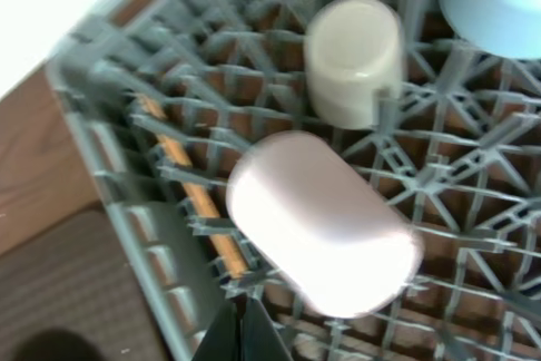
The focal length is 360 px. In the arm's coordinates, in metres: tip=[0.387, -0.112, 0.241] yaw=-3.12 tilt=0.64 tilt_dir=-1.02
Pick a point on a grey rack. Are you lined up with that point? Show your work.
Grey rack: pixel (475, 154)
Going straight down, the gripper lands at: (330, 268)
Error right in the image: about 0.113 m
Error up in the image: about 0.092 m
Image right, in the arm's axes = (cos(yaw), sin(yaw)) = (cos(-3.12), sin(-3.12)) = (-1.000, -0.022)
Image up, in the arm's axes = (-sin(yaw), cos(yaw)) = (0.022, -1.000)
Move = error right * image right + error up * image up = 0.113 * (-1.000, -0.022) + 0.092 * (0.022, -1.000) = (-0.111, -0.094) m
Target = tip + move = (0.387, -0.112) + (-0.111, -0.094) = (0.276, -0.206) m
Length of the move = sqrt((-0.111)^2 + (-0.094)^2) = 0.145 m
Lined up (within 0.02 m)? 0.145 >= 0.02, so no
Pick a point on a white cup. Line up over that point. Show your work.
White cup: pixel (354, 57)
Going straight down, the gripper lands at: (330, 268)
Error right in the image: about 0.029 m
Error up in the image: about 0.137 m
Image right, in the arm's axes = (cos(yaw), sin(yaw)) = (cos(-3.12), sin(-3.12)) = (-1.000, -0.022)
Image up, in the arm's axes = (-sin(yaw), cos(yaw)) = (0.022, -1.000)
Move = error right * image right + error up * image up = 0.029 * (-1.000, -0.022) + 0.137 * (0.022, -1.000) = (-0.026, -0.138) m
Target = tip + move = (0.387, -0.112) + (-0.026, -0.138) = (0.361, -0.250) m
Length of the move = sqrt((-0.026)^2 + (-0.138)^2) = 0.140 m
Lined up to begin with (within 0.02 m)? 0.140 >= 0.02, so no
